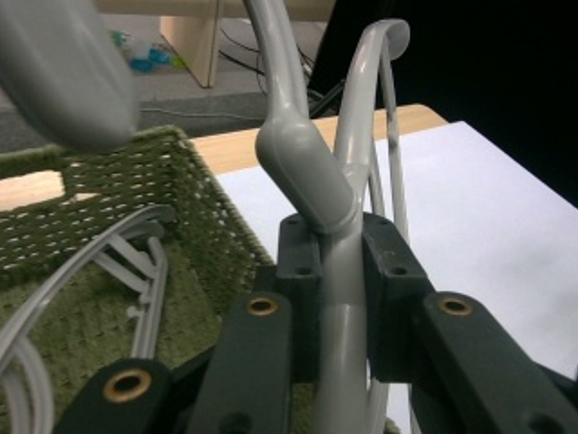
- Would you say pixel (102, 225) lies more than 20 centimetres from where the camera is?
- yes
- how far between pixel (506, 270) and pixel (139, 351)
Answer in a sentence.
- I get 43.7 centimetres.
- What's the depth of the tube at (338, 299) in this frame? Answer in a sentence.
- It's about 8.8 centimetres away.
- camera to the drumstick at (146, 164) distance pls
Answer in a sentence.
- The camera can't see the drumstick from here.
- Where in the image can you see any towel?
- I don't see any towel in this image.
